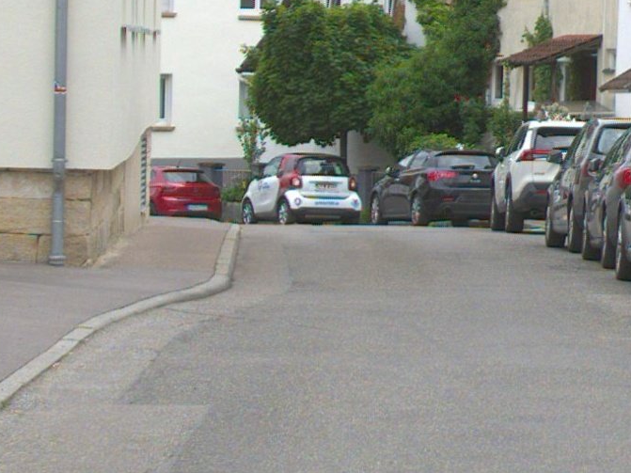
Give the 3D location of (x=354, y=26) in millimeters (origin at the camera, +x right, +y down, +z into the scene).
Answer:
(857, -4585, 70938)

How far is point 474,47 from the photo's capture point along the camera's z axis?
6853 cm

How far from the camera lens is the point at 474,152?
5674cm

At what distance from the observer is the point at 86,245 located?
27.0m

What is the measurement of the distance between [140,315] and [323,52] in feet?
162

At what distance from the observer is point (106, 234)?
88.9ft

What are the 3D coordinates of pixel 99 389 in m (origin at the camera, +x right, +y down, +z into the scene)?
(-1.13, 0.80, 17.02)

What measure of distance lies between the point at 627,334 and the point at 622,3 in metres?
42.5

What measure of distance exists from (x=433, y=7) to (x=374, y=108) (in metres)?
3.57

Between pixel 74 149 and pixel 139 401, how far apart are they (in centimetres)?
1076

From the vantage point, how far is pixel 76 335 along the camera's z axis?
19860mm

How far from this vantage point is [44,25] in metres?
26.9

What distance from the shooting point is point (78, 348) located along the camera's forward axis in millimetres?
19260

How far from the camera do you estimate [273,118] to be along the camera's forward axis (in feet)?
250

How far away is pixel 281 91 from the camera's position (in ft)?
238

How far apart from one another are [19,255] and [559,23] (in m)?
39.8

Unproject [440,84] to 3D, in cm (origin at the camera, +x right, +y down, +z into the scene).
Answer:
(263, -320, 6796)
